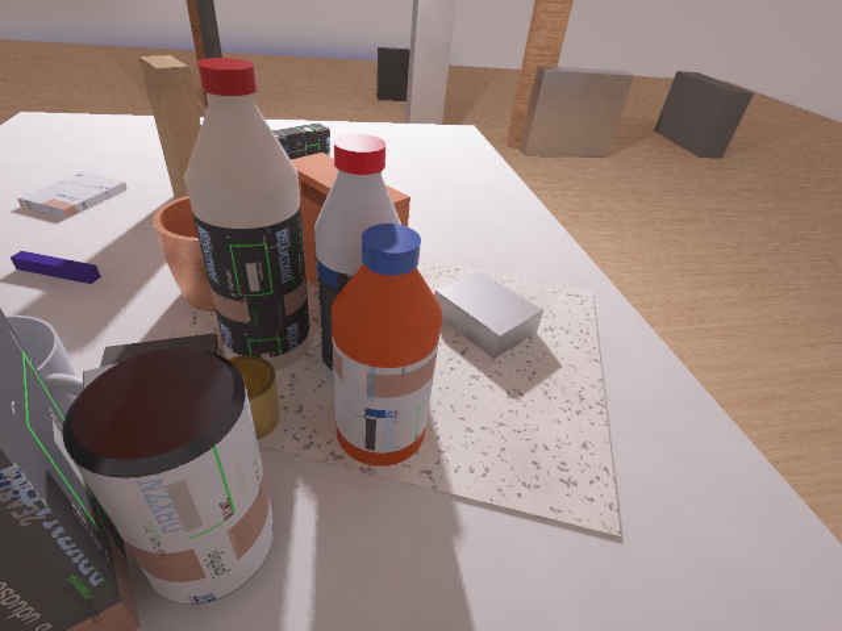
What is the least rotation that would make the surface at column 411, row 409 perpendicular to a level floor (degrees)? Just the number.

0

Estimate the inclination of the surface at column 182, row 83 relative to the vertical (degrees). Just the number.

0

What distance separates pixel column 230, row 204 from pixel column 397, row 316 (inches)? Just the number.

4.9

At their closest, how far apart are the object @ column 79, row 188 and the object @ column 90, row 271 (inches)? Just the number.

3.5

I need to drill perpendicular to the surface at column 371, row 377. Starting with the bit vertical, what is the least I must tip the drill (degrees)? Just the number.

90

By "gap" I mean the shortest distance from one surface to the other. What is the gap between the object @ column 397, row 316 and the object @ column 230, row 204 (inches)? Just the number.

2.4

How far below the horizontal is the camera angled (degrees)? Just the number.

38

